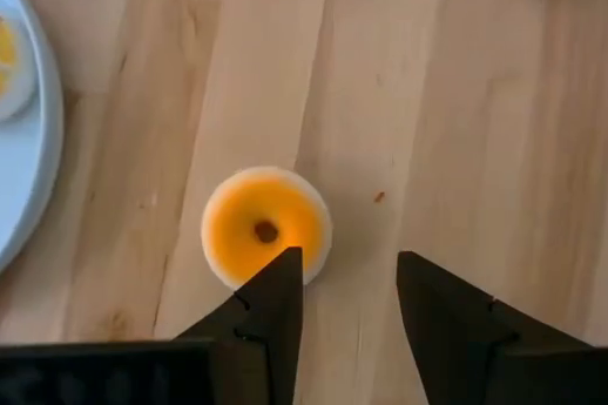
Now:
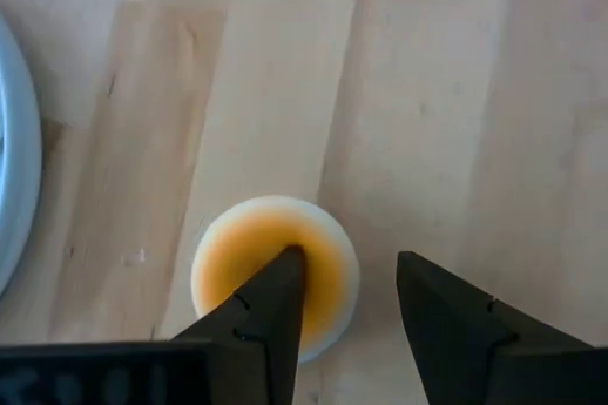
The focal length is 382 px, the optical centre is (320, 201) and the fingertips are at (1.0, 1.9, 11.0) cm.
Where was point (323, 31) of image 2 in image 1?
[300, 20]
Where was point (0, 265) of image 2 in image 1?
[36, 210]
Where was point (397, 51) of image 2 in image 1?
[358, 38]
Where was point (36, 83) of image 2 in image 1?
[56, 57]
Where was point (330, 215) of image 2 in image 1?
[308, 181]
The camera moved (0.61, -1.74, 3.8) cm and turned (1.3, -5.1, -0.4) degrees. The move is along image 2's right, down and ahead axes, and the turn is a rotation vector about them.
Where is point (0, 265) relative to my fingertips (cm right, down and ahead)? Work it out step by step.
Match in image 1: (36, 210)
Lens distortion: small
With the camera's turn undone = (36, 210) rotated by (-1.3, 5.1, 0.4) degrees = (85, 216)
Parallax in x = 85 − 0 = 85 px
Pixels from centre = 85 − 320 = -235 px
Depth = (focal length × move right − pixels from centre × move ahead) ÷ parallax = (382 × 0.61 − (-235) × 3.8) ÷ 85 = (233.02 − (-893)) ÷ 85 = 1126.02 ÷ 85 = 13.2 cm
Right of the camera ≈ -11.2 cm
Down from the camera ≈ 2.3 cm
Offset = (right, down, depth) − fingertips = (-11.2, 2.3, 13.2) − (1.0, 1.9, 11.0) = (-12.2, 0.4, 2.2) cm
Would the fingertips close on that exact spot? no
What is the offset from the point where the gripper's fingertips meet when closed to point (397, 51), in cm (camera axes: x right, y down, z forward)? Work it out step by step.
Match in image 1: (358, 38)
Lens distortion: small
With the camera's turn undone = (358, 38) rotated by (-1.3, 5.1, 0.4) degrees = (393, 47)
Parallax in x = 393 − 397 = -4 px, too small to triangulate
Depth ≈ 13.2 cm
Right of the camera = (x − centre x) × depth ÷ focal length = (397 − 320) × 13.2 ÷ 382 = 2.7 cm
Down from the camera = (y − centre y) × depth ÷ focal length = (51 − 201) × 13.2 ÷ 382 = -5.2 cm
Offset = (right, down, depth) − fingertips = (2.7, -5.2, 13.2) − (1.0, 1.9, 11.0) = (1.7, -7.1, 2.2) cm
Would the fingertips close on that exact spot? no
